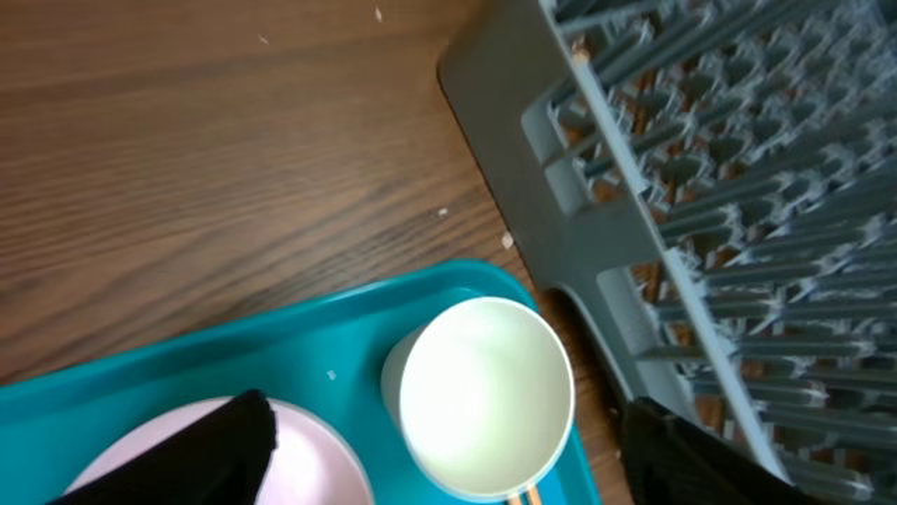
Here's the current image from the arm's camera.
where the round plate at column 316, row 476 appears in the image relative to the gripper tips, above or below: below
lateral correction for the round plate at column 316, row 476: left
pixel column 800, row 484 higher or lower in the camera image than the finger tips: lower
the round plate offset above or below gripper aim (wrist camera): down 4.2 inches
